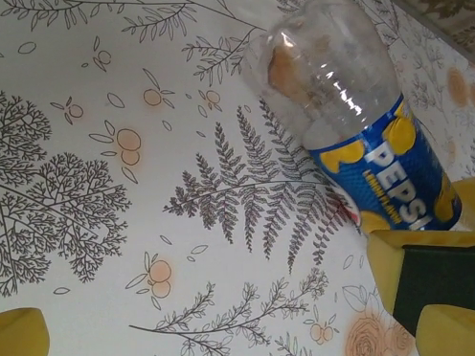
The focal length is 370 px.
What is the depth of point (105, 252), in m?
0.15
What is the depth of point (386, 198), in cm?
19.5
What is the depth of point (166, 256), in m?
0.17
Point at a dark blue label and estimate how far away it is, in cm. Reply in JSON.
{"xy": [386, 167], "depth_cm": 18.7}
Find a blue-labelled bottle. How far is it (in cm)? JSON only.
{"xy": [322, 68], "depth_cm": 17.6}
